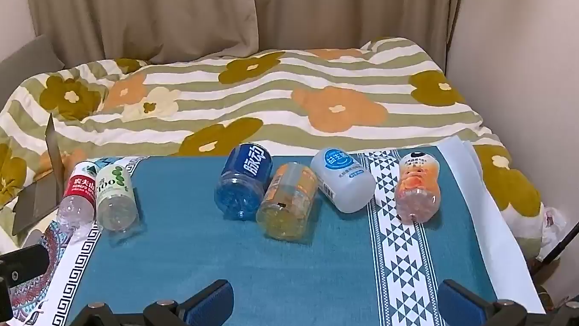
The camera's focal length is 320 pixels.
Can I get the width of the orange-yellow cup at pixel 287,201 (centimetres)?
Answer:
Roughly 5.9 cm.
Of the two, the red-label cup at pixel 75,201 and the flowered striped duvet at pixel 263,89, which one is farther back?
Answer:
The flowered striped duvet.
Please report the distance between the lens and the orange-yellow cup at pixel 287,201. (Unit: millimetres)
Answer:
Roughly 351 mm.
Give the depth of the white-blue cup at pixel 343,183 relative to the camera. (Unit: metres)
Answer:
Roughly 0.380 m.
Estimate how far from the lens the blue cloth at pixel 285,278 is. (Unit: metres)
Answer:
Roughly 0.347 m.
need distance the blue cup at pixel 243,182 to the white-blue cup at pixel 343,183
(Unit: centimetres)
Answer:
Roughly 11.9 cm.
